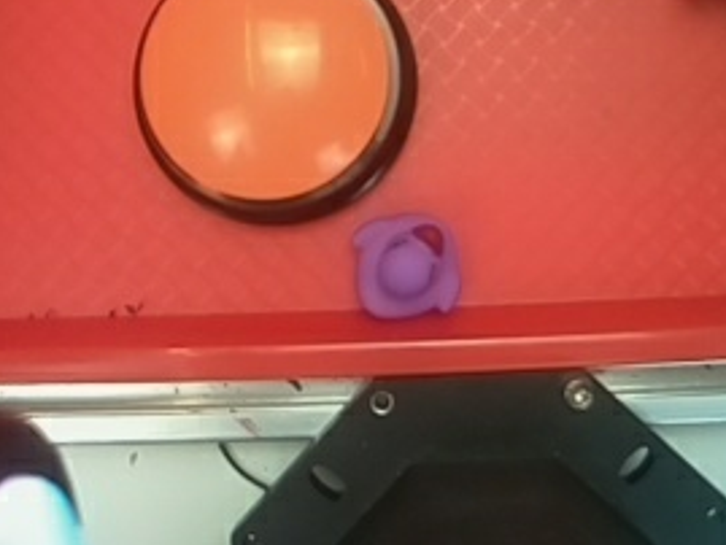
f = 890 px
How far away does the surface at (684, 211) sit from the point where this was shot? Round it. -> 28cm
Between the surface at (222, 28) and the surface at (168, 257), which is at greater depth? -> The surface at (168, 257)
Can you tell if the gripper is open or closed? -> No, the gripper's fingers aren't clearly visible, so I can't tell whether it is open or closed.
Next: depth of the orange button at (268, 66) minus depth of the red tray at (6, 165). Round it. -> -4cm
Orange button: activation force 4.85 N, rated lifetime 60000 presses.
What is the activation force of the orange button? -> 4.85 N
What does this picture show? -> A large round orange button with a dark rim and a small purple object sit on a textured red surface, with a black bracket and metal rail at the bottom edge.
